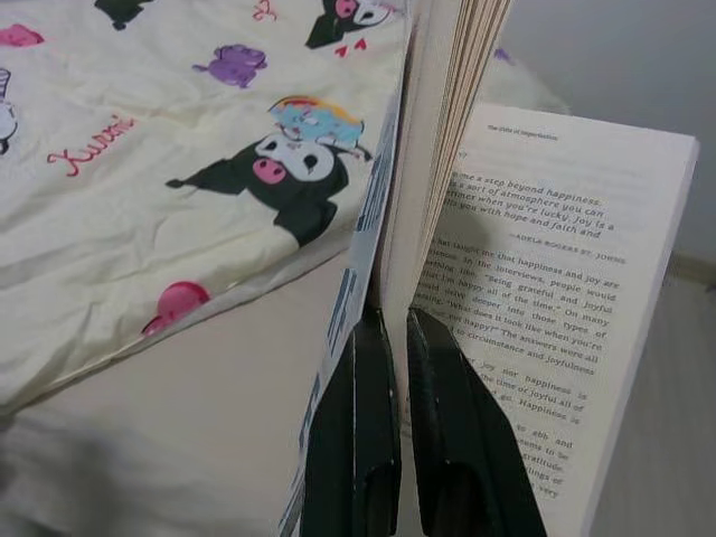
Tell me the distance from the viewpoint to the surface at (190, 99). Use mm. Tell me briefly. The surface at (190, 99) sits 642 mm from the camera.
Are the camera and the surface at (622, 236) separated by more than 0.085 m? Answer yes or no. yes
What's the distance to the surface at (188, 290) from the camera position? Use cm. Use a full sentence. From the viewpoint of this photo, the surface at (188, 290) is 45.3 cm away.
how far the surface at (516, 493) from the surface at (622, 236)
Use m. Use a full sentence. The direct distance between the surface at (516, 493) and the surface at (622, 236) works out to 0.121 m.
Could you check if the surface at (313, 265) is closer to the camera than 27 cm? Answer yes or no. no
